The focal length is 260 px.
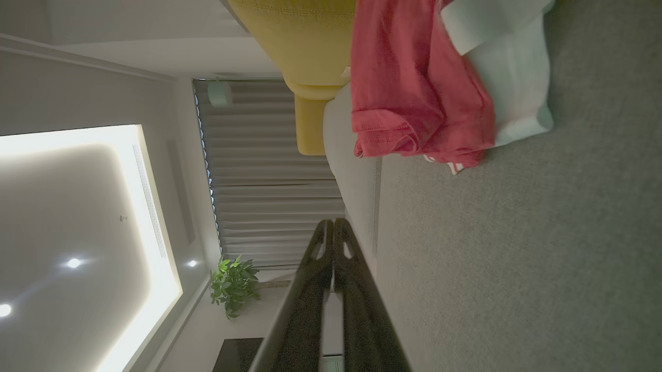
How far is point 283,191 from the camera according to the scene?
13.244 feet

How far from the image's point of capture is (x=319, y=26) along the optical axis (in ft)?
1.664

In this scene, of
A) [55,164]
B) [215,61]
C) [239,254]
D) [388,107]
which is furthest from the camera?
[239,254]

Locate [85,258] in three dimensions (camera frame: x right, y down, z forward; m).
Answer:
(-2.022, 0.430, 2.017)

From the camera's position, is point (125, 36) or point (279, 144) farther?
point (279, 144)

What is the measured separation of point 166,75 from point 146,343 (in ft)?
10.278

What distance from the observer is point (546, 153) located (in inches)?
4.87

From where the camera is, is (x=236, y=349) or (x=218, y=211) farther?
(x=218, y=211)

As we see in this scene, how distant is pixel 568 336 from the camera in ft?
0.382

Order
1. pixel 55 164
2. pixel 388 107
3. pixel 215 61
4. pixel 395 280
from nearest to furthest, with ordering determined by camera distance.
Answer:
pixel 388 107 → pixel 395 280 → pixel 55 164 → pixel 215 61

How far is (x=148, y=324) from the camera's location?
9.138ft

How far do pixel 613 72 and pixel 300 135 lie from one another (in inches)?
116.99

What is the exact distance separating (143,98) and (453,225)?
3.680 m

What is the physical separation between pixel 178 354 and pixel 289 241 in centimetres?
212.5

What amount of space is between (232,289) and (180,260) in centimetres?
90.4

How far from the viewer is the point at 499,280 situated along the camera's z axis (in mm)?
156

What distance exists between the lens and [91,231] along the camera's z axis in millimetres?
2117

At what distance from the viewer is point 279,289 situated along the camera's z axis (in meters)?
3.909

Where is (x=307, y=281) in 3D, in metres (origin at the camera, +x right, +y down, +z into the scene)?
(-0.007, 0.022, 0.073)

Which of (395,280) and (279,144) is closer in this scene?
(395,280)

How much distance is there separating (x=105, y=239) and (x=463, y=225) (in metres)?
3.006

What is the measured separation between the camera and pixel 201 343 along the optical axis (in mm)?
2976

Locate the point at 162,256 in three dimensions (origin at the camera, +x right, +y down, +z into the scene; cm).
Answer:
(-206.5, 61.2, 306.7)
